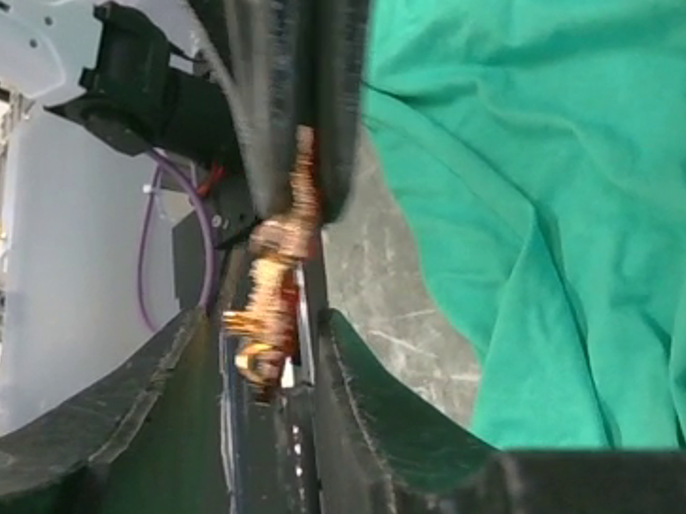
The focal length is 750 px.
Could you estimate how far point [377, 288] is from the camera, in cm? Just the number.

44.5

Could you estimate how far point [344, 135] is from the camera, in cm? Just the number.

12.8

Could you estimate how far point [507, 424] is from the camera, in cm? Just the number.

34.7

Could you estimate how far point [533, 85] is from the camera, in cm? Just the number.

38.6

